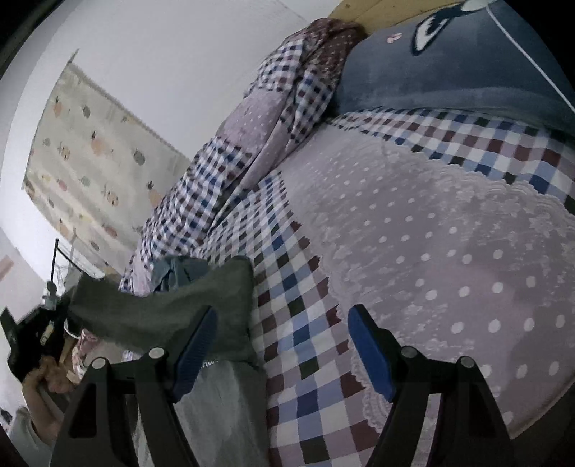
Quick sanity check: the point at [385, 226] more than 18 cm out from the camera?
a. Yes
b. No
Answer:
a
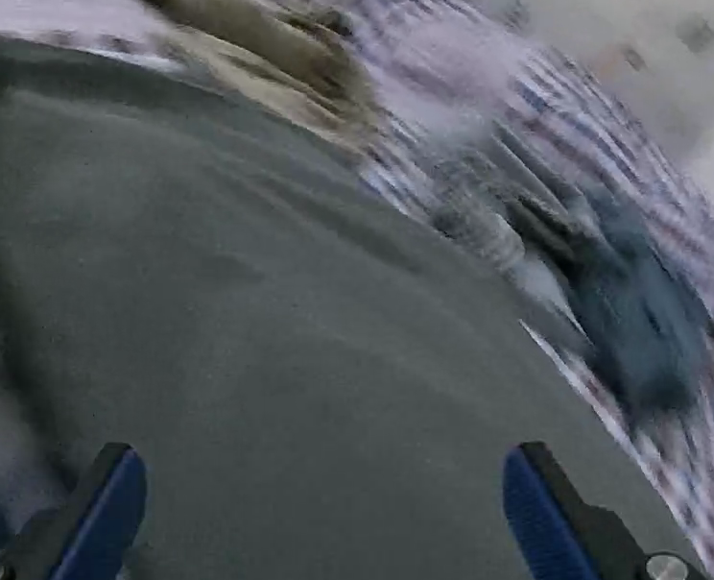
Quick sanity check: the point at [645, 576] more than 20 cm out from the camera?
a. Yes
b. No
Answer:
b
